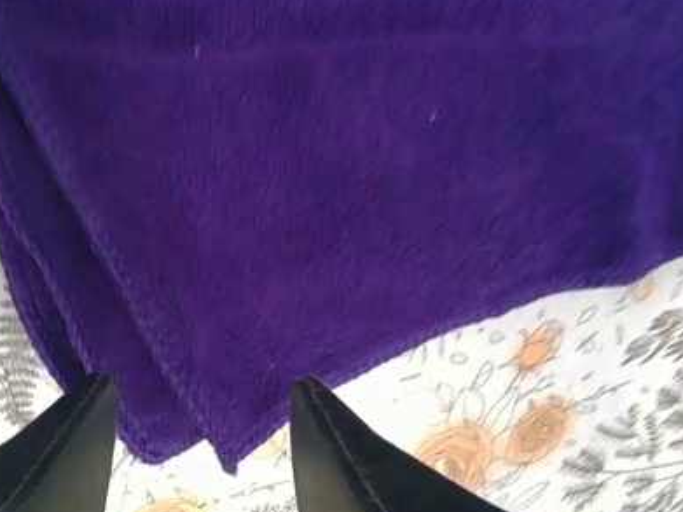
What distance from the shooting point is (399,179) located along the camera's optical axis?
0.685 ft

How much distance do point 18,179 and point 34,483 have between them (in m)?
0.090

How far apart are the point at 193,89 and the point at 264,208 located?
36 millimetres

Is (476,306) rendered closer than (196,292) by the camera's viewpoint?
No

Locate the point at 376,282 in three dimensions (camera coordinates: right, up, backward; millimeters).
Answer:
(9, -8, -217)

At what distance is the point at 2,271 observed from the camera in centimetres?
17.1

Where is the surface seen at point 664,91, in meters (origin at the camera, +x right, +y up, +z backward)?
(0.093, 0.048, -0.241)

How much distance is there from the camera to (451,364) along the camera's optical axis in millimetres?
260

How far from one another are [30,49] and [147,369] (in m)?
0.080

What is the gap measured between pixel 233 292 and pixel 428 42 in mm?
78

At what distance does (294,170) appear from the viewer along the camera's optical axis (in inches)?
7.47

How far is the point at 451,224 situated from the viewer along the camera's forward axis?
0.223m

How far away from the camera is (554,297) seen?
27.4cm

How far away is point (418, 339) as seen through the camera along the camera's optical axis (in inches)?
9.17

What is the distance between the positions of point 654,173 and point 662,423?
0.132 m

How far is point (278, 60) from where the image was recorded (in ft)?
0.570

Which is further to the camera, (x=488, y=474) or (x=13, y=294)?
(x=488, y=474)

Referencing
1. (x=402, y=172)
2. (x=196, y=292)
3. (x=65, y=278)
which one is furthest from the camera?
(x=402, y=172)

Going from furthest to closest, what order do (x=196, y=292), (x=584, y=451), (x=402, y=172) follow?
(x=584, y=451) → (x=402, y=172) → (x=196, y=292)

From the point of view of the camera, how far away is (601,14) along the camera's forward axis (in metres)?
0.214

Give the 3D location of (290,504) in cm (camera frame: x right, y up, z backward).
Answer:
(-1.7, -8.2, -24.6)

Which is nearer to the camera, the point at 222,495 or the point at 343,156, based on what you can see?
the point at 343,156

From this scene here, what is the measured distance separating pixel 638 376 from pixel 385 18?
0.649 feet
